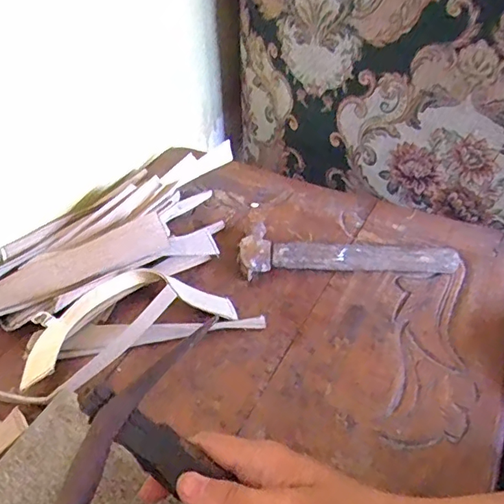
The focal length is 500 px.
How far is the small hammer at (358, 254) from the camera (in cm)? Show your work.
Edge pixels: (238, 258), (457, 252)
Physical size across the view: about 22.0 cm
Size in the image = sqrt((457 - 238)^2 + (258 - 252)^2) = 219 px
Distance from the camera = focal length * physical size / size in the image = 500 * 22.0 / 219 = 50.2 cm
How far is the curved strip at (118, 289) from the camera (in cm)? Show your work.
Edge pixels: (21, 375), (233, 305)
Physical size across the view: about 19.2 cm
Size in the image = sqrt((233 - 21)^2 + (375 - 305)^2) = 223 px
Distance from the camera = focal length * physical size / size in the image = 500 * 19.2 / 223 = 43.0 cm
